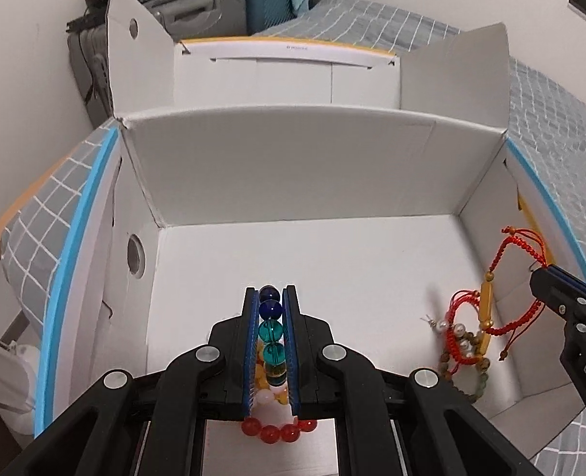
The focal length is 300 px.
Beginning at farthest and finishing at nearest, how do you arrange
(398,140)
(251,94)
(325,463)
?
(251,94) > (398,140) > (325,463)

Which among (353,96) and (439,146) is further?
(353,96)

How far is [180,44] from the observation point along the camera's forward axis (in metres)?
0.331

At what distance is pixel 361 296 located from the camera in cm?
24.3

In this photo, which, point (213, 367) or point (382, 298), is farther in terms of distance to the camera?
point (382, 298)

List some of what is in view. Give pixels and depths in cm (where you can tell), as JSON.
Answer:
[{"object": "multicoloured bead bracelet", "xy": [271, 335]}, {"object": "red cord bracelet", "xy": [512, 278]}, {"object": "open white cardboard box", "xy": [291, 171], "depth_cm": 23.0}]

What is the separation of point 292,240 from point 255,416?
153mm

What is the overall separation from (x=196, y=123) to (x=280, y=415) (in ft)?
0.685

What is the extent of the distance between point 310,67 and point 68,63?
2.103 ft

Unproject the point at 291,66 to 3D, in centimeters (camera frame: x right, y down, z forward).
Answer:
(0.2, -24.3, 37.1)

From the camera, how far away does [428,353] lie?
21.6cm

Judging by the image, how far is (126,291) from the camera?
0.177m

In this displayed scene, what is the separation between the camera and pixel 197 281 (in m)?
0.235

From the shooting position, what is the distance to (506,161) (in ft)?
0.728

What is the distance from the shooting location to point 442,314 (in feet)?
0.780

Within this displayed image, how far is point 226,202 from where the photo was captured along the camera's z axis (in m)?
0.248

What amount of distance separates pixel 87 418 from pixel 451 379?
244mm

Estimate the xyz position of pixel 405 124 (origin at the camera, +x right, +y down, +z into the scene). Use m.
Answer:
(0.088, -0.086, 0.205)
